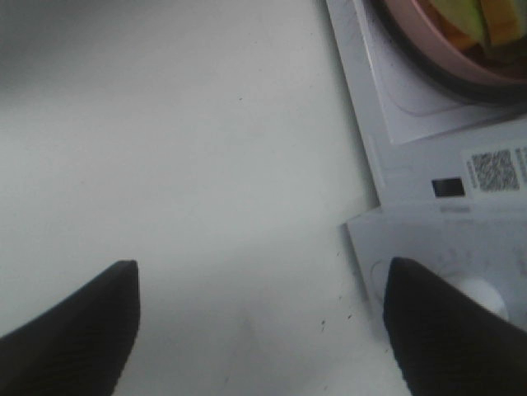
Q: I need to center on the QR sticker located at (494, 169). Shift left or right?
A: Right.
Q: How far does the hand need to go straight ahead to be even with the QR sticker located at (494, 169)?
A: ~75 millimetres.
